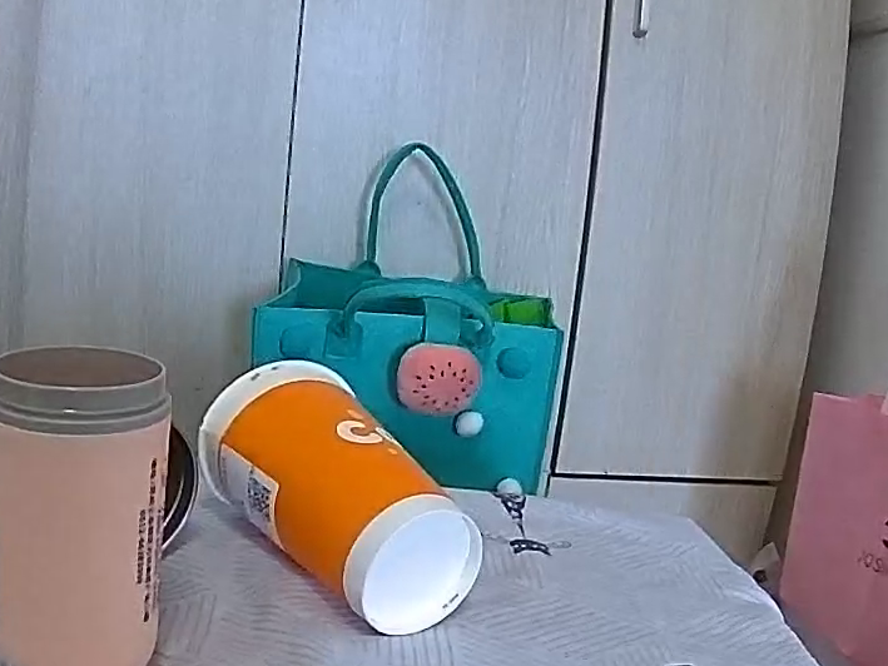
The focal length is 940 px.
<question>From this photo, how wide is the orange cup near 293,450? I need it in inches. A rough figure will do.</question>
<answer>3in</answer>
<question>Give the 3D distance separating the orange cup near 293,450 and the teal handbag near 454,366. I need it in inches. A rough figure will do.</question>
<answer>18in</answer>
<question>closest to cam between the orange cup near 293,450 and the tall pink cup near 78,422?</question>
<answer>The tall pink cup</answer>
